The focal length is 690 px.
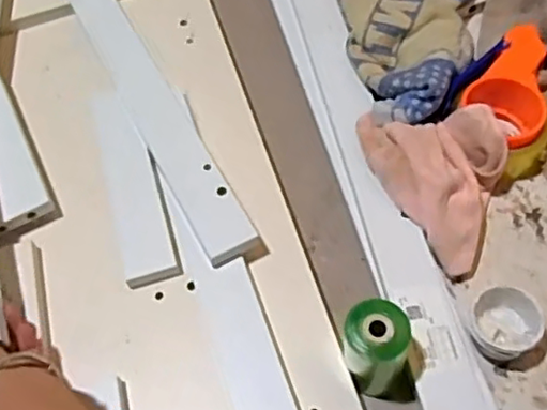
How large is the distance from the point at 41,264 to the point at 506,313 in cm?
42.6

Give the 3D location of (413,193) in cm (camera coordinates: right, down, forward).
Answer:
(12.8, -1.1, 64.0)

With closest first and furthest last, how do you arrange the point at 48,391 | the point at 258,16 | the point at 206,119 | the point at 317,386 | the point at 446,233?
the point at 48,391, the point at 317,386, the point at 446,233, the point at 206,119, the point at 258,16

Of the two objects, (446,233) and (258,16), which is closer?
(446,233)

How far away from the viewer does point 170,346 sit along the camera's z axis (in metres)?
0.603

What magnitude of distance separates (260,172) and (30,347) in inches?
10.86

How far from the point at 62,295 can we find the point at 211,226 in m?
0.151

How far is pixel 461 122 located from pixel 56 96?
0.441 metres

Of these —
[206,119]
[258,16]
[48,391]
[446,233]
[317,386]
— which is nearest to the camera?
[48,391]

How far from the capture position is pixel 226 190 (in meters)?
0.642

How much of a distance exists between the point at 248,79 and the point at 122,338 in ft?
1.072

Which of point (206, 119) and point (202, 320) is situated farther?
point (206, 119)

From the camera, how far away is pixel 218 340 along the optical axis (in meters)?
0.602

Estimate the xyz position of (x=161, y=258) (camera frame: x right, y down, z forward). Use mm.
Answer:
(-103, 49, 632)

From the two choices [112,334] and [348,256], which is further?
[348,256]

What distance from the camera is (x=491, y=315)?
62.5 cm

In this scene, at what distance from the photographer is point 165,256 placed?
632 millimetres

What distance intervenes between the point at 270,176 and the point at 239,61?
0.165 metres

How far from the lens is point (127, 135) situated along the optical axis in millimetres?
696

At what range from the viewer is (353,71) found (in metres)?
0.740

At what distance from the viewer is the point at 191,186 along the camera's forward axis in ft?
2.114

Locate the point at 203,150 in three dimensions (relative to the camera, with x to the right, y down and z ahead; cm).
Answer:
(-7.0, -5.5, 68.6)

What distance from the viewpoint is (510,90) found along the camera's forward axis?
70.7cm
